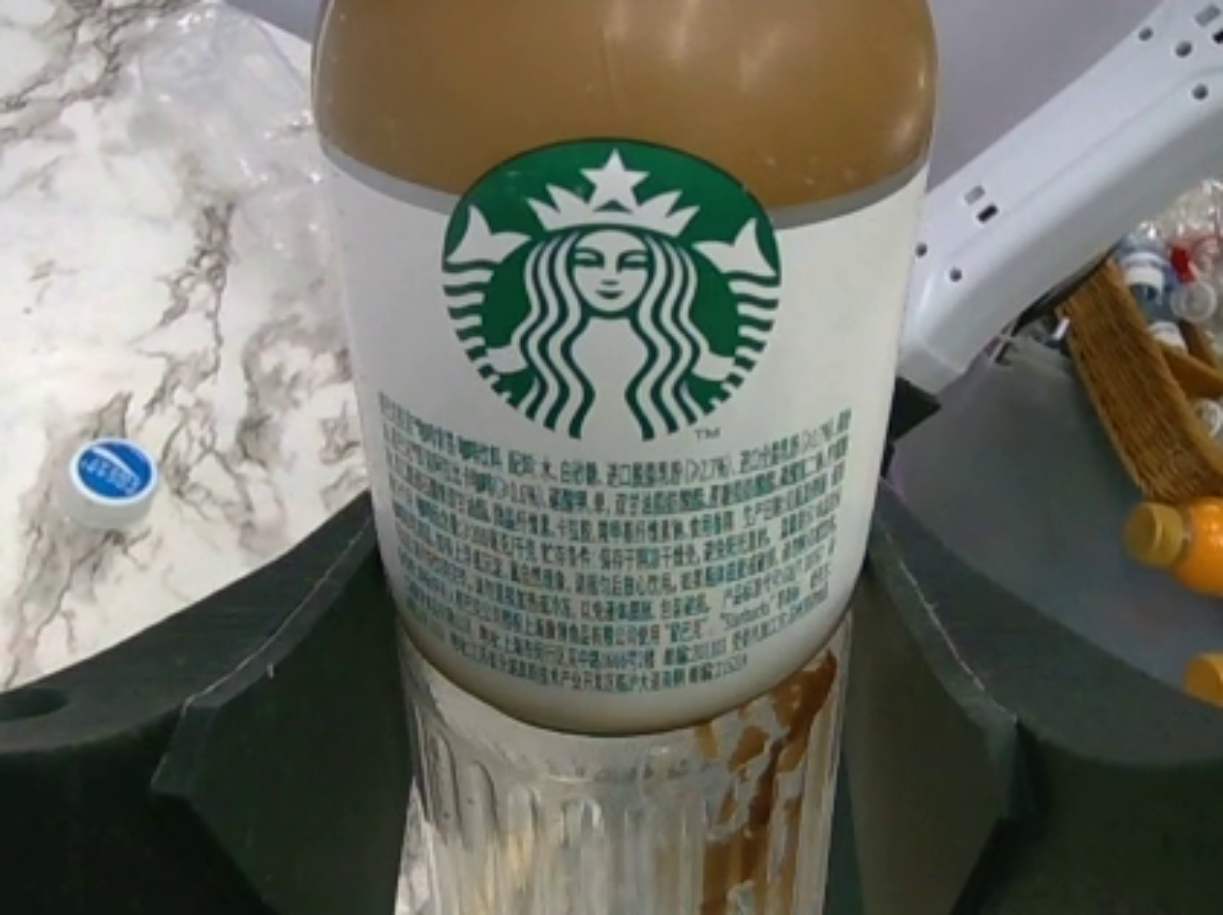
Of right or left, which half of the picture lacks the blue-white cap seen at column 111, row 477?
right
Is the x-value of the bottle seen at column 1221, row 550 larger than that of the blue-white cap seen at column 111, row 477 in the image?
yes
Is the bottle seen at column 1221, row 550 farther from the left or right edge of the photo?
left
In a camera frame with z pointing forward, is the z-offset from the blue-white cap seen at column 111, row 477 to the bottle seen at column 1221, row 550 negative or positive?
positive
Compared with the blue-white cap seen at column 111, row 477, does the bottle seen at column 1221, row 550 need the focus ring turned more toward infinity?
yes
